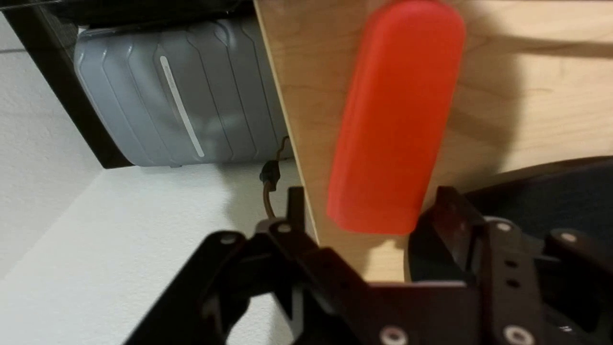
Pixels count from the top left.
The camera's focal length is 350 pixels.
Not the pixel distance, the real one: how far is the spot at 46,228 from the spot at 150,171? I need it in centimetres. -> 27.6 centimetres.
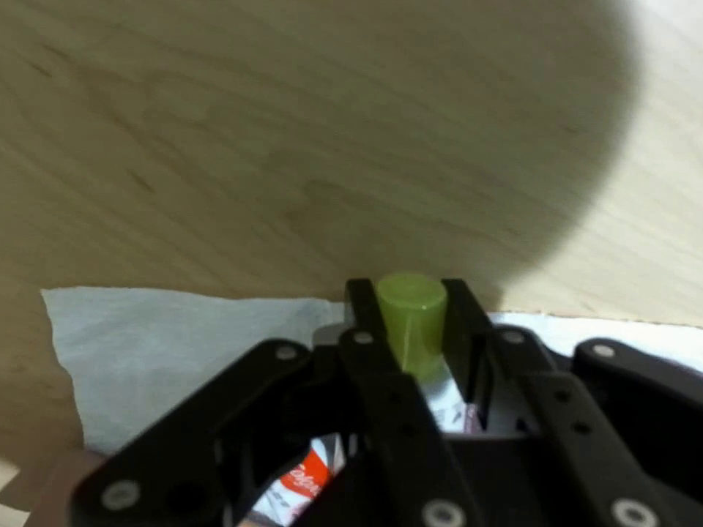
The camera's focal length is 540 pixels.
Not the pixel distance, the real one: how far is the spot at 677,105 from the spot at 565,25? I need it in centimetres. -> 3.9 centimetres.
